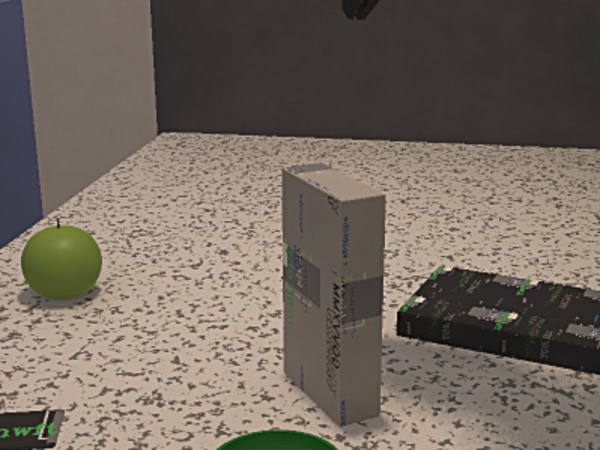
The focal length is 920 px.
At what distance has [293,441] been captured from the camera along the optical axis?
0.635m

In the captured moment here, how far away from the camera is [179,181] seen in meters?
1.325

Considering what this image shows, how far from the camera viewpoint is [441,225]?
44.77 inches

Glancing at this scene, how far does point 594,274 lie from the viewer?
0.978m

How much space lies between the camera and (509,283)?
89.3cm

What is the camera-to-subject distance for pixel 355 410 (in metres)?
0.692

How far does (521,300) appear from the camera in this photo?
0.855 metres

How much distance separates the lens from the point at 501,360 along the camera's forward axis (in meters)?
0.792

